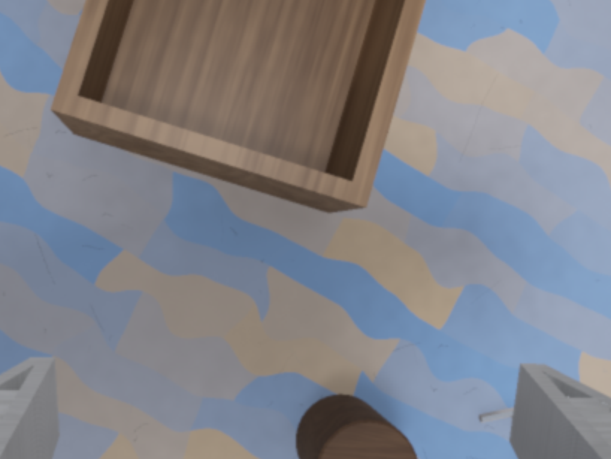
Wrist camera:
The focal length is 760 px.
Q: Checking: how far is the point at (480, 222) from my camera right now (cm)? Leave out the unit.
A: 32.1
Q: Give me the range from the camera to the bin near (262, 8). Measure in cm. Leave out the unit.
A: 30.3
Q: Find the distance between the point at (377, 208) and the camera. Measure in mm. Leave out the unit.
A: 313
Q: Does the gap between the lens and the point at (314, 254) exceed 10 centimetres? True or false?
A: True
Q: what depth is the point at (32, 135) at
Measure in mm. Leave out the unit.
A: 289
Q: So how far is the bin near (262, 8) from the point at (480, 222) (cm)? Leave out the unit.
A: 12.4
